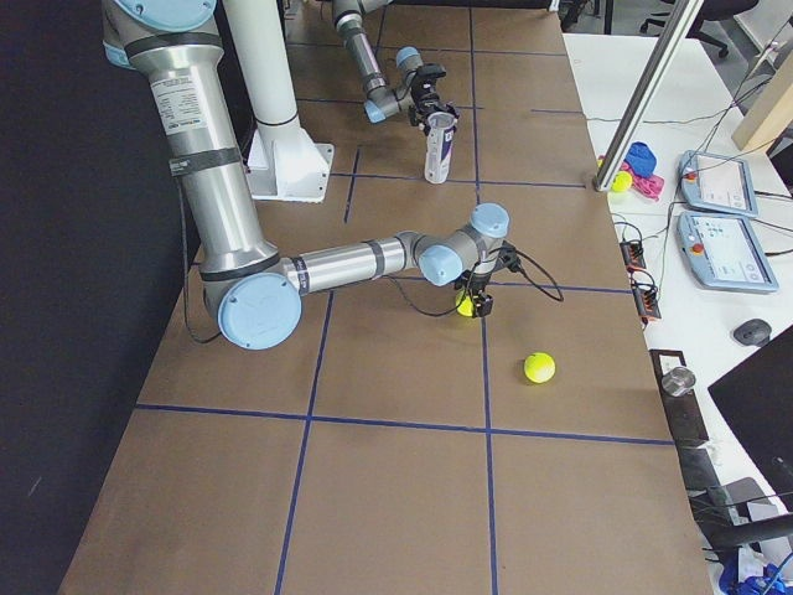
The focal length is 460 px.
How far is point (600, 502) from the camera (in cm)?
92.0
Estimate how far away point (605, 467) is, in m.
0.959
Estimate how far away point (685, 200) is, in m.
1.547
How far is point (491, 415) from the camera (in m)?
1.026
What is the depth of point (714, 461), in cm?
104.4
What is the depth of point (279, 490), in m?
0.936
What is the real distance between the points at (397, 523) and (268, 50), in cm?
110.2
